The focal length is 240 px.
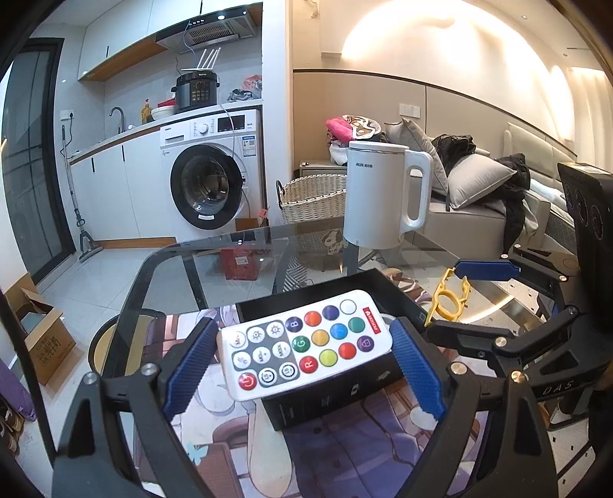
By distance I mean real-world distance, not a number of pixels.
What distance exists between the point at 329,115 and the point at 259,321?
69.09 inches

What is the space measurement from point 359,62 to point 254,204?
4.485 ft

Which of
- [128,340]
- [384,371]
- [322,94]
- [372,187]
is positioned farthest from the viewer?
[322,94]

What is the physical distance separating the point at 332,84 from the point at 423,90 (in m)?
0.730

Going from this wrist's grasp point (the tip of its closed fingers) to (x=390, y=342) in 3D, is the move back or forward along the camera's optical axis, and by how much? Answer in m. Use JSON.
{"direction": "back", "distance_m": 0.022}

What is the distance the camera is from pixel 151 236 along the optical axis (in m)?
1.469

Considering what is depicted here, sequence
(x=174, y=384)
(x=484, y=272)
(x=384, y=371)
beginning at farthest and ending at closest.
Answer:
(x=384, y=371) → (x=484, y=272) → (x=174, y=384)

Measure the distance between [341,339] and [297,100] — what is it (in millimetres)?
1787

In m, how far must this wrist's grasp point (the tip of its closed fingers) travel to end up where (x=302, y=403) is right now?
0.089

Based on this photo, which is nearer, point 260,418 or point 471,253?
point 260,418

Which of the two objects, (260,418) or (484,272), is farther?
(260,418)

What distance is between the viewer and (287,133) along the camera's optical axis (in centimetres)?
113.6

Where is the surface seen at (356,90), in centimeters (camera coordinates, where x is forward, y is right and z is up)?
(140.1, 38.0, 121.3)

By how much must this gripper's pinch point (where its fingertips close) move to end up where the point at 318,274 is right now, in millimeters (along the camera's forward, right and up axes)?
(310, 26, -1)

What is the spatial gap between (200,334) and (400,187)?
0.455 m

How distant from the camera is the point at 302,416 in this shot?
0.173 metres

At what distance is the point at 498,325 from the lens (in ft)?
0.896

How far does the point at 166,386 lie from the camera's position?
0.061 m

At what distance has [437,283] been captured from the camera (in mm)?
385

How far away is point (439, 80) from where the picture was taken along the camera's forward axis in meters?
1.281

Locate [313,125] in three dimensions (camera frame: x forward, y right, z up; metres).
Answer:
(1.543, 0.063, 0.949)

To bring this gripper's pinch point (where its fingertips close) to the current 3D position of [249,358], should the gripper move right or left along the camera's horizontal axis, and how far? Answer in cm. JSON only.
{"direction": "left", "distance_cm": 2.6}

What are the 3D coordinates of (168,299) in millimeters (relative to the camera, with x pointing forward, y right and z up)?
(387, -259, -85)

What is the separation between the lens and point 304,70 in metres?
1.344

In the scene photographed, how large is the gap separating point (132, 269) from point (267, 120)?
1295mm

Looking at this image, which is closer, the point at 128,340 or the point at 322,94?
the point at 128,340

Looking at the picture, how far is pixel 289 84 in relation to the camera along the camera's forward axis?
1129 millimetres
